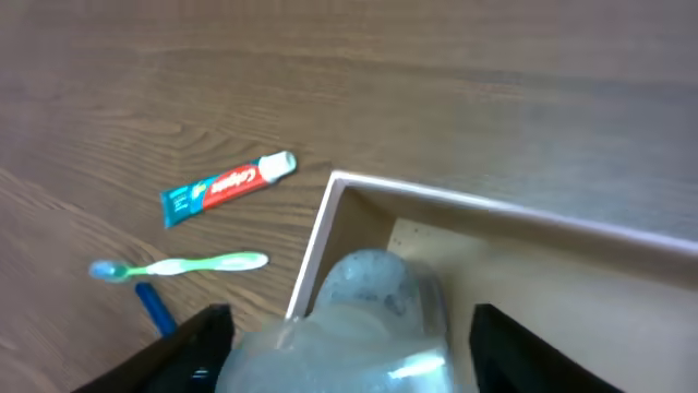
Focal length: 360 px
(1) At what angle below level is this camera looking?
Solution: 63°
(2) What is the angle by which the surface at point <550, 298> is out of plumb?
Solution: 88°
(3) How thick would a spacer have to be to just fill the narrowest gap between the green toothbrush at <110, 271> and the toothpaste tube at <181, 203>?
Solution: 3.1 centimeters
